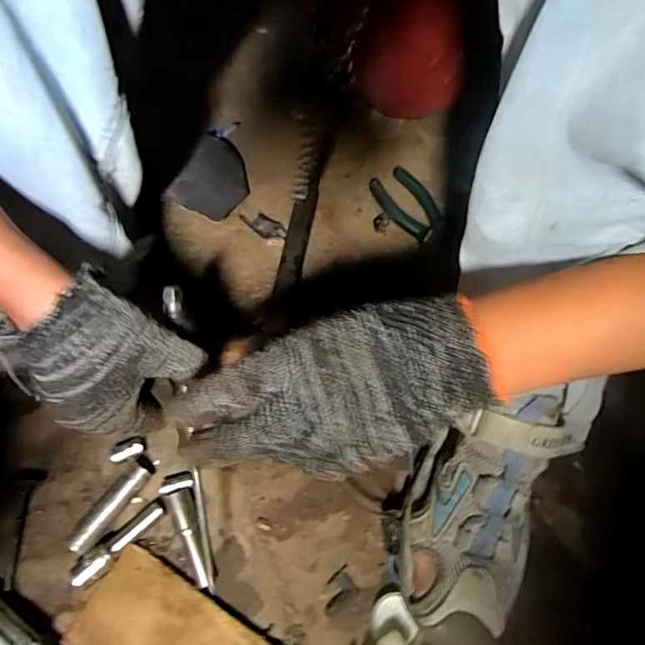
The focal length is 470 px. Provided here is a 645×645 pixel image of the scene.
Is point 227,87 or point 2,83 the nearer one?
point 2,83

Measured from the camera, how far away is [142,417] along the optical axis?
30.7cm

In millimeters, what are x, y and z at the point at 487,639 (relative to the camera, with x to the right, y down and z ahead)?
(117, 225, 332)

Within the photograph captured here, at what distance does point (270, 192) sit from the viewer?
57.6 cm

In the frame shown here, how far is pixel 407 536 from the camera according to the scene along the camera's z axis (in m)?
0.361

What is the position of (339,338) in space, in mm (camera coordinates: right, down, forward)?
(9, 8, 239)

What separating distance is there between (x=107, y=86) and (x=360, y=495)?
1.170 ft

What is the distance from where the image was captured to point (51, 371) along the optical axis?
278 mm

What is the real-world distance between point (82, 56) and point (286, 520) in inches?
14.26

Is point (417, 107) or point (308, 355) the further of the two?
point (417, 107)

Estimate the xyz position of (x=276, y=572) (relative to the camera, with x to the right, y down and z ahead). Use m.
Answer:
(-0.038, 0.206, 0.388)

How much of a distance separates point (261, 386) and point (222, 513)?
223mm

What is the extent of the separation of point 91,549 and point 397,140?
1.833 feet

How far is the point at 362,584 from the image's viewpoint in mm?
382

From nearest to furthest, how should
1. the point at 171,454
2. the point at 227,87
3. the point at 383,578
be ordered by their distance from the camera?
the point at 383,578
the point at 171,454
the point at 227,87

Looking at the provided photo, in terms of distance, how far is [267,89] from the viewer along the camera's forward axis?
649 mm

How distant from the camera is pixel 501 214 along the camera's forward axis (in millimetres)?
247

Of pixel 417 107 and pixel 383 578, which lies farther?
pixel 417 107

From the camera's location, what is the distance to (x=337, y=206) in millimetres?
573

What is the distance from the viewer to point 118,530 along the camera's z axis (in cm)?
39.1

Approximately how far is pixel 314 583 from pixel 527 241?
12.31 inches

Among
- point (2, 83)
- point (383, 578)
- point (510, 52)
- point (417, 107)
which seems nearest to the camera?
point (510, 52)

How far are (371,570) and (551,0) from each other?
391 millimetres
